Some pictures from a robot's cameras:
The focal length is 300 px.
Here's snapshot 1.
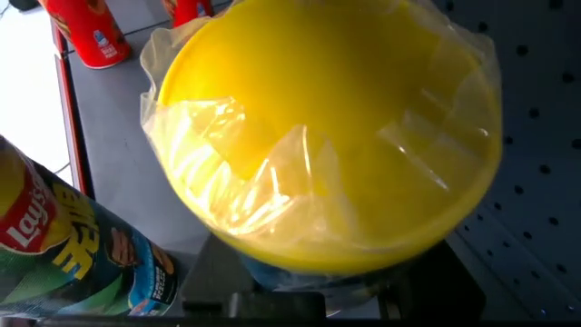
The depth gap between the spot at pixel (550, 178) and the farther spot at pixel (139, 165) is 142 millimetres.
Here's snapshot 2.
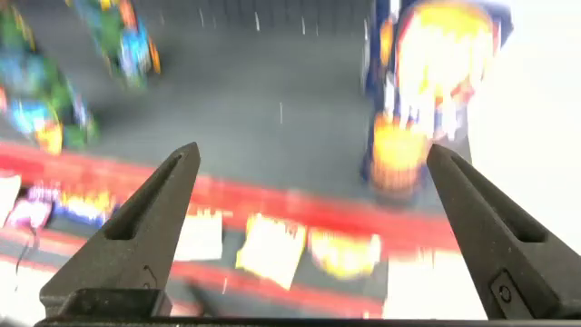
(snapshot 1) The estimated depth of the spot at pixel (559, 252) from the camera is 184 millimetres.
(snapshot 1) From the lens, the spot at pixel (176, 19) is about 403 millimetres away.
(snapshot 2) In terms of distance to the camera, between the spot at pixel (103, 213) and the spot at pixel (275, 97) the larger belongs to the spot at pixel (103, 213).
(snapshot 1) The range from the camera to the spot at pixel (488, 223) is 225 millimetres.
